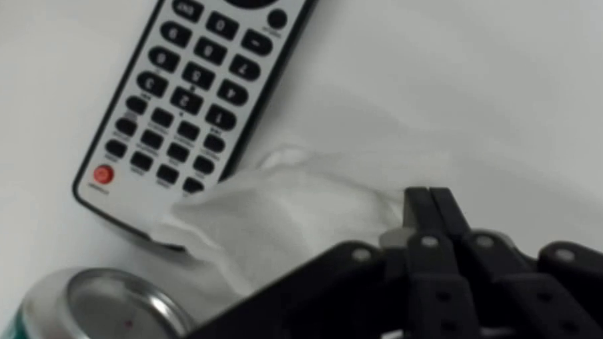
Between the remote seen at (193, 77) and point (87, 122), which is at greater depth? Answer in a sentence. In this photo, of the remote seen at (193, 77) and point (87, 122), the more distant one is point (87, 122).
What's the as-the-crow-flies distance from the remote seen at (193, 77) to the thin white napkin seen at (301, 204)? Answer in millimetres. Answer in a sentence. A straight line from the remote seen at (193, 77) to the thin white napkin seen at (301, 204) would be 59 mm long.
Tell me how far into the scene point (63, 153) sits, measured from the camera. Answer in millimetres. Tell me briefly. In camera coordinates, point (63, 153) has a depth of 207 mm.
